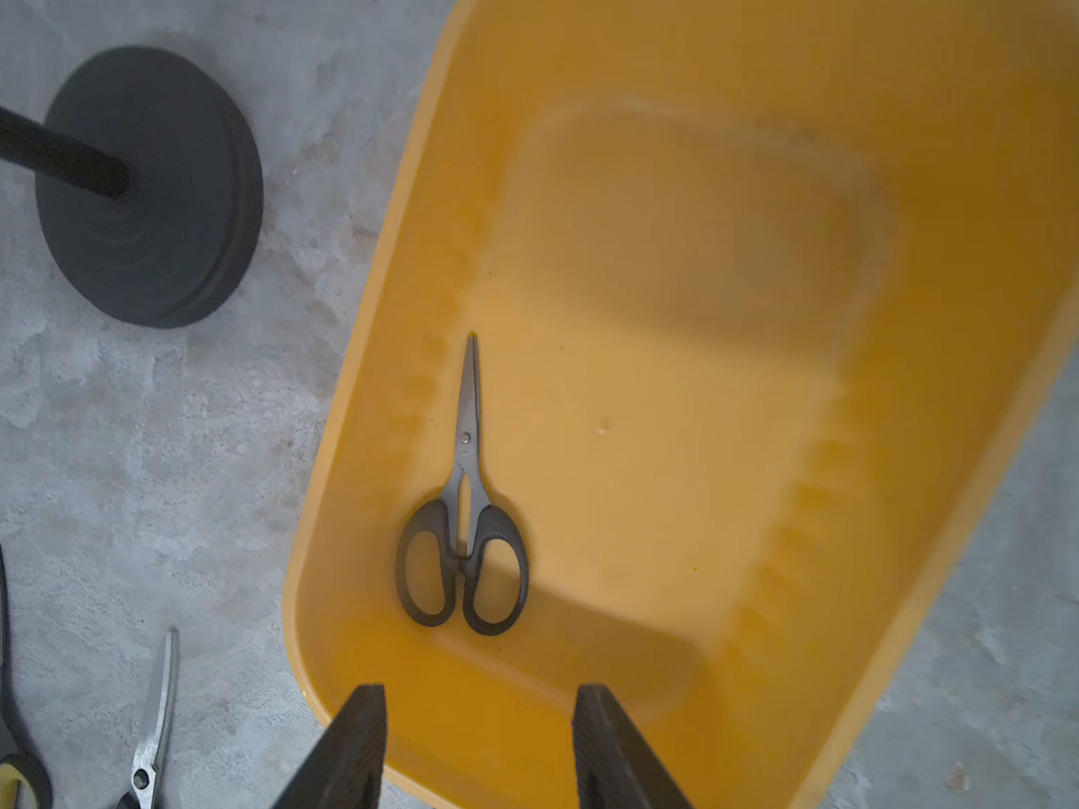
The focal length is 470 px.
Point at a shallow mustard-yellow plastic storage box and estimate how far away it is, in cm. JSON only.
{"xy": [769, 226], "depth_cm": 17.4}
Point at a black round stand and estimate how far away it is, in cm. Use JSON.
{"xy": [140, 153], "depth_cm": 21.0}
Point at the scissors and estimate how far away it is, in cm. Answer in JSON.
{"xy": [436, 517], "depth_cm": 20.7}
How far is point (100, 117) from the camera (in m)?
0.212
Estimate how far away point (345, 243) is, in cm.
21.5
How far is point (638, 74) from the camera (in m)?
0.170
